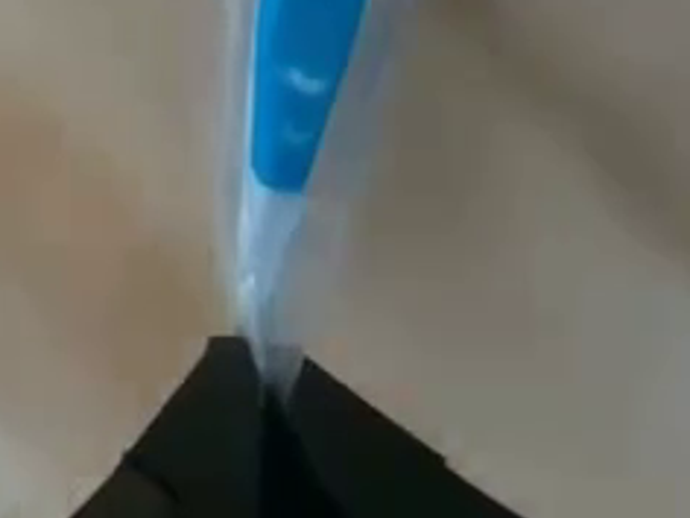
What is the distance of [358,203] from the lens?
0.191m

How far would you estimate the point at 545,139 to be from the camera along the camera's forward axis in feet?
0.616

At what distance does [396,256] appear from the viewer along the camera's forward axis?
0.642ft

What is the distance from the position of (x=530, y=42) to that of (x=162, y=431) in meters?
0.125

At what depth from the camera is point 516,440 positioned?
211 millimetres

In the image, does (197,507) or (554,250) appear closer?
(197,507)

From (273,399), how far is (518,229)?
0.371ft

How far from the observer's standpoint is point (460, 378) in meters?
0.206

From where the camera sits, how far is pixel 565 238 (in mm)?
195

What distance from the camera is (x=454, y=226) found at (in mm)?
194

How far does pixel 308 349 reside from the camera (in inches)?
7.97

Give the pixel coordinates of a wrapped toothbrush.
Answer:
[314,4]

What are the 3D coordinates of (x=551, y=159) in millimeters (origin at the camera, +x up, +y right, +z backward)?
(19, 38, -189)

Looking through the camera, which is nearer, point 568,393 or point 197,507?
point 197,507

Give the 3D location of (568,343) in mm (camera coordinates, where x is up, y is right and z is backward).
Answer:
(-17, 44, -203)

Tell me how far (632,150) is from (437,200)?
0.121 feet

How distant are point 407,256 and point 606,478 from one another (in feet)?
0.214

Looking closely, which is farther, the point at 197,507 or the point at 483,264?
the point at 483,264
